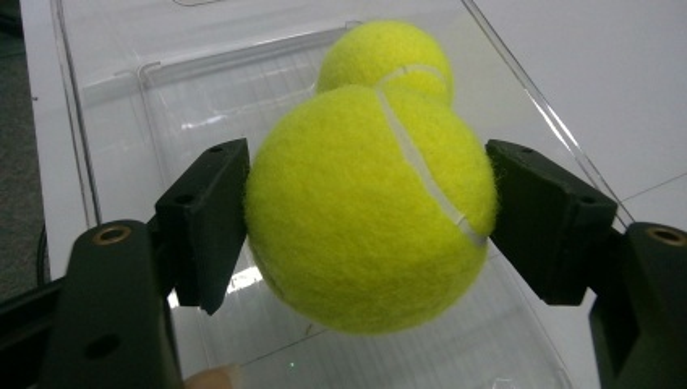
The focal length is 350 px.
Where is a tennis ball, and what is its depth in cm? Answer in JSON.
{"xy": [370, 192], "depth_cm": 7.8}
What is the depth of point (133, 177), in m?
0.19
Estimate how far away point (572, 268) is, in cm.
8.0
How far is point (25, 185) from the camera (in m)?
0.85
